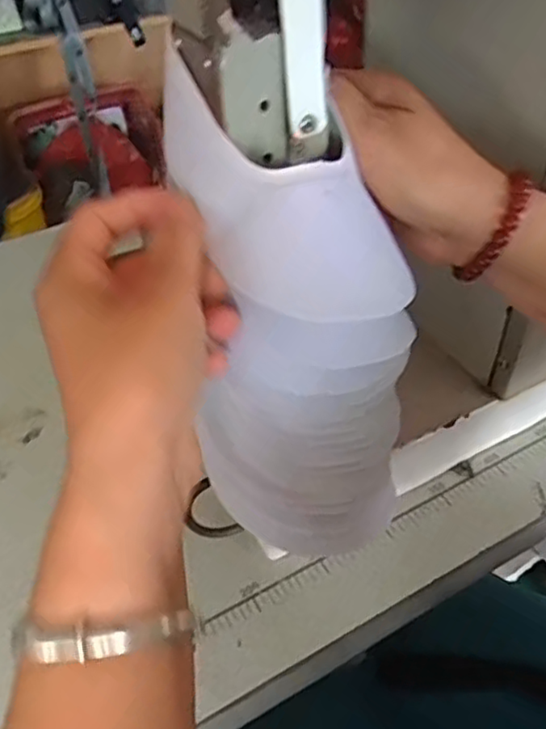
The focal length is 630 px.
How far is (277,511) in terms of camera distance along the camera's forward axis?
0.318 metres

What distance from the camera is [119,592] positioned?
0.619 feet

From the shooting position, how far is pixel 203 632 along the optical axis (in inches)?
14.84

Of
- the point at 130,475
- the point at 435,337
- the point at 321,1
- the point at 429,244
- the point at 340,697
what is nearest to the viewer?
the point at 130,475

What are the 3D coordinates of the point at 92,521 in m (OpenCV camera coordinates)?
(-0.055, 0.048, 0.192)

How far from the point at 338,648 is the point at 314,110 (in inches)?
11.80

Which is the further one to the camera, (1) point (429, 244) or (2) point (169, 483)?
(1) point (429, 244)

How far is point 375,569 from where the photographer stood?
1.328 feet

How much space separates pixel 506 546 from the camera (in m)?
0.416

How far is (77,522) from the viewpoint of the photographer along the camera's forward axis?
191mm

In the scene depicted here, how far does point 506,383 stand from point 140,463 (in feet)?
0.989

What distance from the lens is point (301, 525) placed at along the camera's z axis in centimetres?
31.9

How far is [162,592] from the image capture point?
0.199 meters

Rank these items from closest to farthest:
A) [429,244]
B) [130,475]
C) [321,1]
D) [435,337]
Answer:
[130,475]
[321,1]
[429,244]
[435,337]

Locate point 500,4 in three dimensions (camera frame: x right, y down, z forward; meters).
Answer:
(0.115, -0.182, 0.321)

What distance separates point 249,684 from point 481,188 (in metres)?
0.292

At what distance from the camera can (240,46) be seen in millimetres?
231

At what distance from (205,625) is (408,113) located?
303 mm

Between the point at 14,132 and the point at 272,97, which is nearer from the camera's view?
the point at 272,97

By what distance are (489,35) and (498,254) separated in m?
0.131

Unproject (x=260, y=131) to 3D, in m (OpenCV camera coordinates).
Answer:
(-0.005, -0.095, 0.257)

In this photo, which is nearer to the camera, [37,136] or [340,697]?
[340,697]

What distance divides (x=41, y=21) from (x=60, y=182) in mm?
436
